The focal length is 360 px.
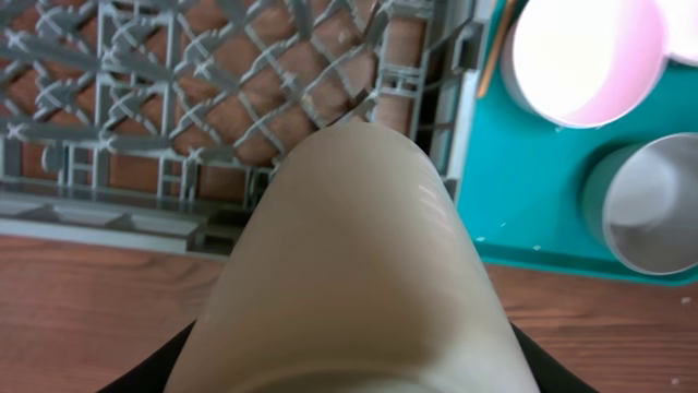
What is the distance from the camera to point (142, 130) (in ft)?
0.939

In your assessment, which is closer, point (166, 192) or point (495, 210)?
point (166, 192)

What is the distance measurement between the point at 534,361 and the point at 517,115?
283mm

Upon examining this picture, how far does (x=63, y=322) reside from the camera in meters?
0.327

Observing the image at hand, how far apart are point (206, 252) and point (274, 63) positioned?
16.0 cm

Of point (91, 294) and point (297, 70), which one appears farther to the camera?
point (91, 294)

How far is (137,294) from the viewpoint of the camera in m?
0.328

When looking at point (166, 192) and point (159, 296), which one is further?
point (159, 296)

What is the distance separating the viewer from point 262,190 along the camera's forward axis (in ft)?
0.993

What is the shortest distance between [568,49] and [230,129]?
29.6 cm

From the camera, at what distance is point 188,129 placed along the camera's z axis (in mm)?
291

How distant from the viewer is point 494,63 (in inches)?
12.10

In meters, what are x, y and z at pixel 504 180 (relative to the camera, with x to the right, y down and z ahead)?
(0.143, -0.016, 0.327)

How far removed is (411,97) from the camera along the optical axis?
0.299 metres

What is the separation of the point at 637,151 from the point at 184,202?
14.68 inches

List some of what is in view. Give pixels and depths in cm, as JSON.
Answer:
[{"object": "small white cup", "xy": [354, 272], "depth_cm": 6.6}]

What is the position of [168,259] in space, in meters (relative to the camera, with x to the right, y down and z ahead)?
(-0.166, 0.056, 0.323)

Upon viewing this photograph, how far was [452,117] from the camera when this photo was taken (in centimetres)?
22.5
